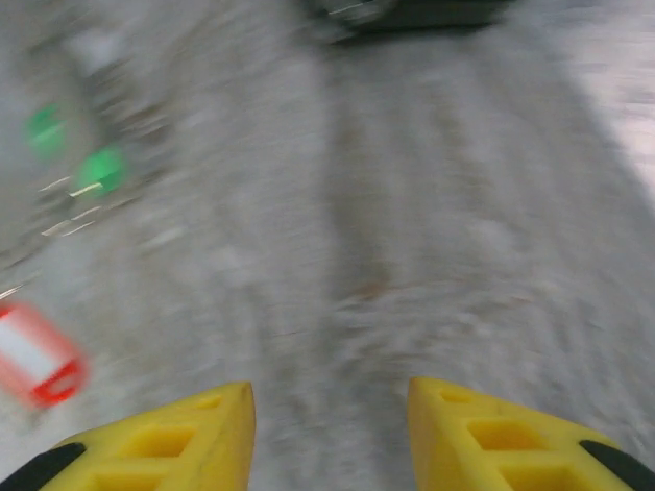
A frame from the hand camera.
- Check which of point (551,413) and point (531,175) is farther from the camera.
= point (531,175)
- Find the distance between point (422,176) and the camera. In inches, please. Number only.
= 11.7
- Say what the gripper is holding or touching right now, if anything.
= The gripper isn't holding anything between its fingers.
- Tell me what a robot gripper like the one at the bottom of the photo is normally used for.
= Grasping and moving objects
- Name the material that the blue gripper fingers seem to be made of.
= The fingers are yellow, not blue; they look like plastic.
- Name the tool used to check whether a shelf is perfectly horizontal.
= A spirit level
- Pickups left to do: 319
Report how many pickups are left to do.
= There are 319 pickups left to do.
